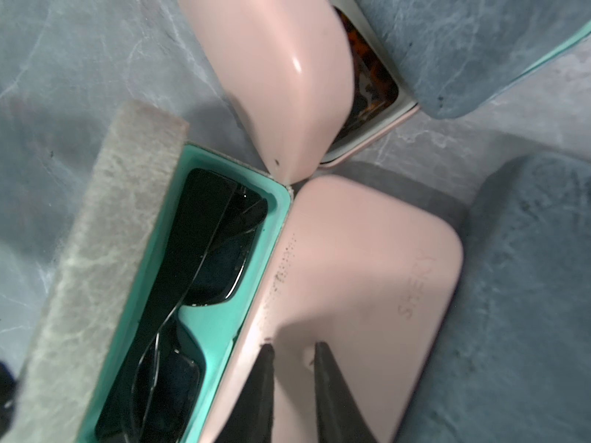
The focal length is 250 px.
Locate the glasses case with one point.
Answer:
(216, 330)

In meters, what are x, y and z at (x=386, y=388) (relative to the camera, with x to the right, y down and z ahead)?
(0.033, 0.056, 0.092)

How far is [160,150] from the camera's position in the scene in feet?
0.200

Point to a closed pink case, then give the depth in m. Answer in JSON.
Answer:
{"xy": [363, 268], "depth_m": 0.093}

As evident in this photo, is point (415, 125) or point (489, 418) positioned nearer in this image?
point (489, 418)

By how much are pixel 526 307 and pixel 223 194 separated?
4.72 inches

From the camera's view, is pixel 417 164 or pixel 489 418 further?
pixel 417 164

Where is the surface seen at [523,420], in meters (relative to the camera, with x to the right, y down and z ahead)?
(0.073, 0.060, 0.085)

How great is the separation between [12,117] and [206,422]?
216 millimetres

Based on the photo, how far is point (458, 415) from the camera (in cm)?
8.7

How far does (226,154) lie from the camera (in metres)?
0.133

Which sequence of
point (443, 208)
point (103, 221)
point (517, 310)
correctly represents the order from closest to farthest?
point (103, 221) → point (517, 310) → point (443, 208)

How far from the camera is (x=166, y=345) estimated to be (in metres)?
0.122

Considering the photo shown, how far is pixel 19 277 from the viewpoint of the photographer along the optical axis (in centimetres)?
14.9

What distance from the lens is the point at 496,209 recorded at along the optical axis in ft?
0.301

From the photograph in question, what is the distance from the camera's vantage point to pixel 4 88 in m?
0.154

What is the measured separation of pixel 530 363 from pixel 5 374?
158 mm

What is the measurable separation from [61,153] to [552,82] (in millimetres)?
263

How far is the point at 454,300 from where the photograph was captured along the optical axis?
0.091m
